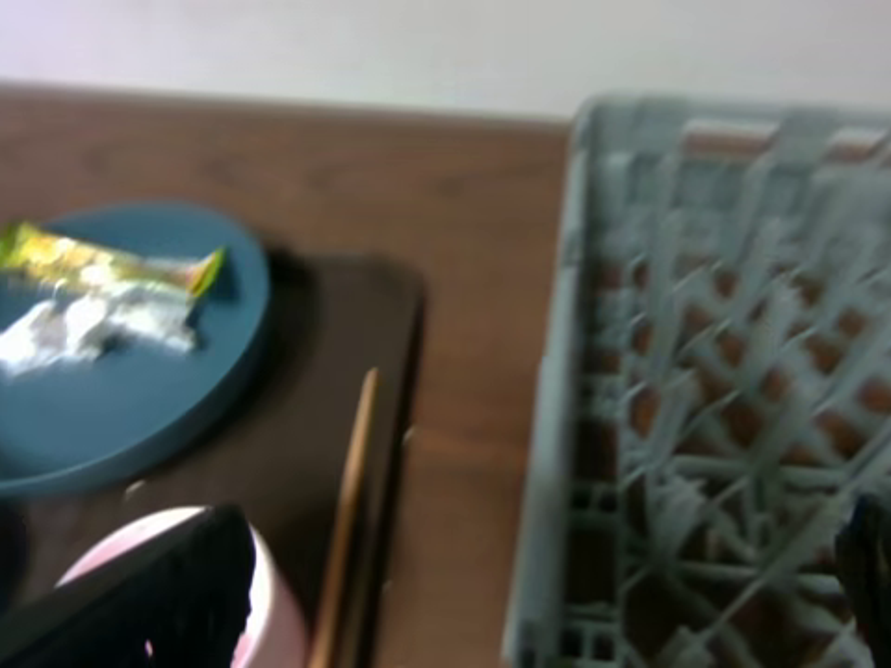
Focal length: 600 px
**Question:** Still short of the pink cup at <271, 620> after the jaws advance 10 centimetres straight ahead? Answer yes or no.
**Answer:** No.

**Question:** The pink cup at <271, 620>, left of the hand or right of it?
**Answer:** Left.

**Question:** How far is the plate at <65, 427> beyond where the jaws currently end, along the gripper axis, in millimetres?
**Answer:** 216 millimetres.

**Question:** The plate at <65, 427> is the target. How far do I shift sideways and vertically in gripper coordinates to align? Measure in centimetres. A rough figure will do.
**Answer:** Left: 27 centimetres; down: 12 centimetres.

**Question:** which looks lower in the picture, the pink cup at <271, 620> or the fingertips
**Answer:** The pink cup at <271, 620>.

